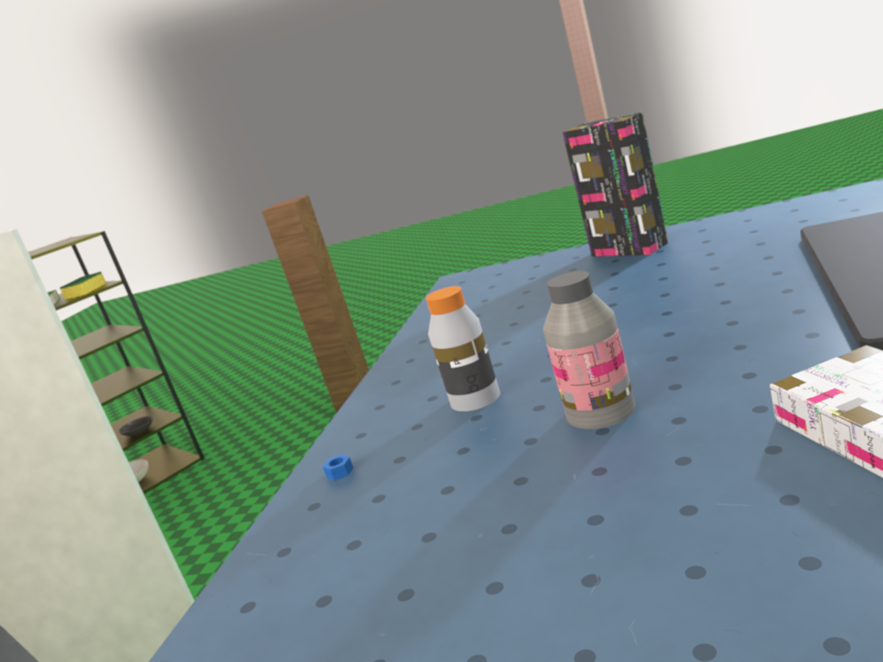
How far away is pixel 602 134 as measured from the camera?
86.3cm

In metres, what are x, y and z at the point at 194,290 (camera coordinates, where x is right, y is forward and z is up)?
(-1.795, 5.451, 0.297)

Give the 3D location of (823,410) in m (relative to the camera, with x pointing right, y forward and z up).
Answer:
(0.216, 0.425, -0.045)

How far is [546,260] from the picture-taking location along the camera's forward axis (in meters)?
0.999

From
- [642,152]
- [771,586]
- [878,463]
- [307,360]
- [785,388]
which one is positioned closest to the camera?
[771,586]

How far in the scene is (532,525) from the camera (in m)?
0.447

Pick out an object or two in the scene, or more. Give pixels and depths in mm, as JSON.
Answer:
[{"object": "bottle", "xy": [460, 351], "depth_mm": 607}]

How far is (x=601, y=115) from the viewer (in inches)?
67.73

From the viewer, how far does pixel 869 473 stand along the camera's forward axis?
403 mm

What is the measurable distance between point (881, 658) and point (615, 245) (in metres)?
0.663

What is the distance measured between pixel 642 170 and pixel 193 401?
2.481 metres

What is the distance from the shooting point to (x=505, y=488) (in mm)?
496

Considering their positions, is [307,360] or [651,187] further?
[307,360]

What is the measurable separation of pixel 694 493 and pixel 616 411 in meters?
0.108

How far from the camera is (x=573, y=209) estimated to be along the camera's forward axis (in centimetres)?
428.6

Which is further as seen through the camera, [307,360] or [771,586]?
[307,360]

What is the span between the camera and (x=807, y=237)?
74.8 cm

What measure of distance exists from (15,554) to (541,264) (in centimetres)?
93.8
